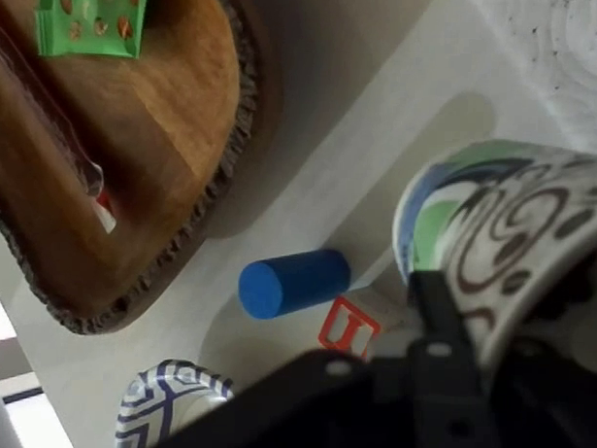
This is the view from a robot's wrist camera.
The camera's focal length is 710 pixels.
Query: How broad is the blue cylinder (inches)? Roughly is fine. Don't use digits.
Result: One inch.
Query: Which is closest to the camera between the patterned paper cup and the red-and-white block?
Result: The patterned paper cup.
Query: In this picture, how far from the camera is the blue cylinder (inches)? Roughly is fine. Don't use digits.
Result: Fourteen inches.
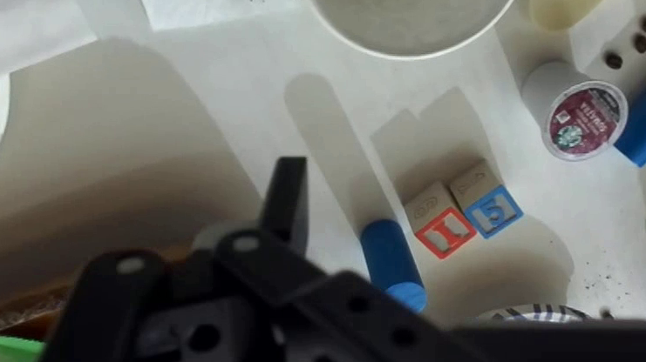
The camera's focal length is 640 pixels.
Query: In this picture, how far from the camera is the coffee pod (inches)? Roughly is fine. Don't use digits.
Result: Fourteen inches.
